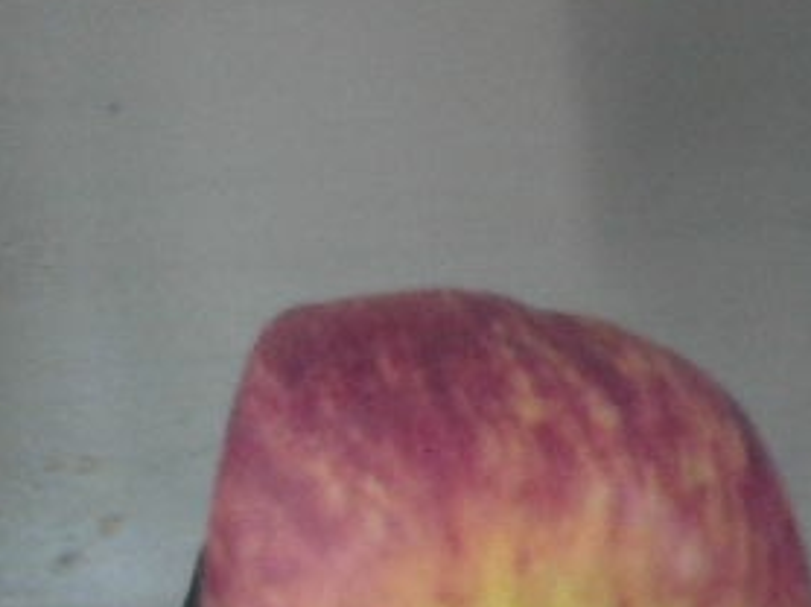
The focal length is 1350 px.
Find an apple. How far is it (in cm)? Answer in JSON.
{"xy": [509, 593], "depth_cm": 9.8}
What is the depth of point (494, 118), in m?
0.297
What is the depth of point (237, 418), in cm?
12.3
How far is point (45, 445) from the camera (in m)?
0.295
